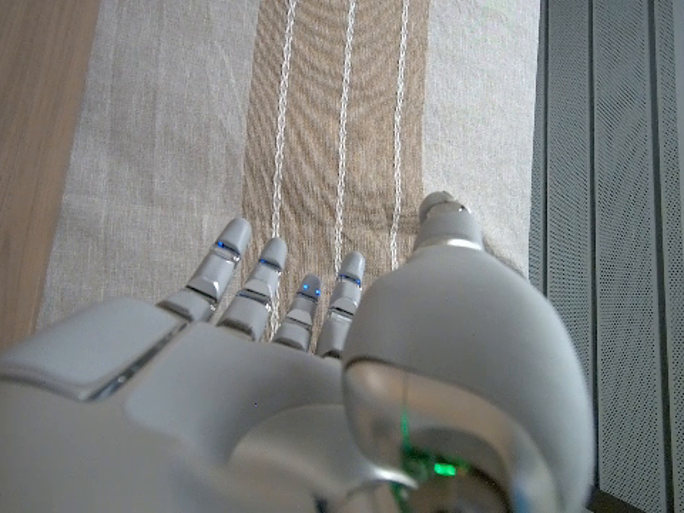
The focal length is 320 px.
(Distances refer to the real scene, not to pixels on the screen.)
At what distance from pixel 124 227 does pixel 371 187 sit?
0.387 metres

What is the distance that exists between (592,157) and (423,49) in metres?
0.995

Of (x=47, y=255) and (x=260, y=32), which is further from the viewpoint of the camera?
(x=260, y=32)

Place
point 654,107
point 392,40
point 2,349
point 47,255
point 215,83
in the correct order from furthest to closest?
point 654,107
point 392,40
point 215,83
point 47,255
point 2,349

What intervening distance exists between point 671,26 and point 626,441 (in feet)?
4.137

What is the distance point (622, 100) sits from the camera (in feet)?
3.907

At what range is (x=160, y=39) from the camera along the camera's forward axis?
481mm

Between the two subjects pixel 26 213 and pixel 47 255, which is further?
pixel 47 255

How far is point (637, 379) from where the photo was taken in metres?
1.044

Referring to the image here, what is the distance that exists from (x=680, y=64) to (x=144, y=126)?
5.065ft

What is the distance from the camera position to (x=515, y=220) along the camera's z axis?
675 millimetres

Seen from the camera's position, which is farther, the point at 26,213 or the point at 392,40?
the point at 392,40

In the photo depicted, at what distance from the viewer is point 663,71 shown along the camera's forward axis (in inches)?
43.28

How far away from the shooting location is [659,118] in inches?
43.13

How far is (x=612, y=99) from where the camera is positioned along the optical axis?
1.217 metres

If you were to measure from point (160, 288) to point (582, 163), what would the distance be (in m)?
1.493

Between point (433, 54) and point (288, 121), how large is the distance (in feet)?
1.095

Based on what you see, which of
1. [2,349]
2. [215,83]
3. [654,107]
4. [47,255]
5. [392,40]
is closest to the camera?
[2,349]

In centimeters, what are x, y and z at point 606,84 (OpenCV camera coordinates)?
(99.0, -59.4, 124.2)

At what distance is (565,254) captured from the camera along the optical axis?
1275mm

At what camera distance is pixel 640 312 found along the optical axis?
1.063 metres

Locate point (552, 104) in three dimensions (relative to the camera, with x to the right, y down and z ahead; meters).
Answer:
(0.889, -0.593, 1.394)

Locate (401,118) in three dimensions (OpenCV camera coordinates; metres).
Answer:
(0.110, -0.237, 0.605)
